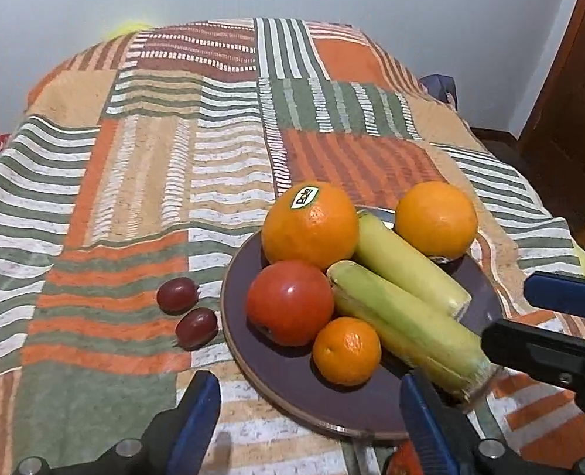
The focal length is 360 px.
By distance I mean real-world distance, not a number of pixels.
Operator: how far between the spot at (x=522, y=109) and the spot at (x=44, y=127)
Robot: 236.0 centimeters.
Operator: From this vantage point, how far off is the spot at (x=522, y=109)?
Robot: 182.0 centimeters.
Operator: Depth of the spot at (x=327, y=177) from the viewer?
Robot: 34.3 centimeters.
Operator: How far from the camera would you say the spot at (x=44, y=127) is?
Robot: 32.1 centimeters.
